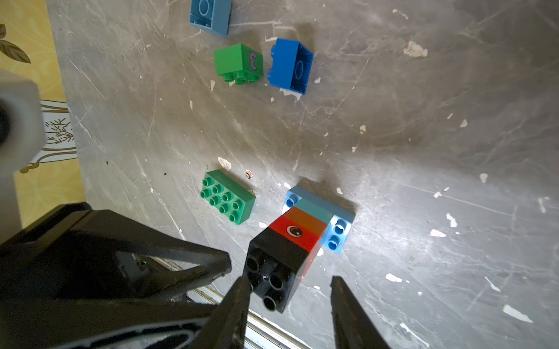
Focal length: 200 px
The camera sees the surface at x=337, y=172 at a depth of 18.2 cm.
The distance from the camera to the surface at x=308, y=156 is 19.1 cm.
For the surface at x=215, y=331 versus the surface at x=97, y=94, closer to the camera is the surface at x=215, y=331.
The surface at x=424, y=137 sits 14.7 cm from the camera.
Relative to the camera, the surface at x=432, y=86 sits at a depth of 14.0 cm.
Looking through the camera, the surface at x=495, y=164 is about 13.3 cm away.
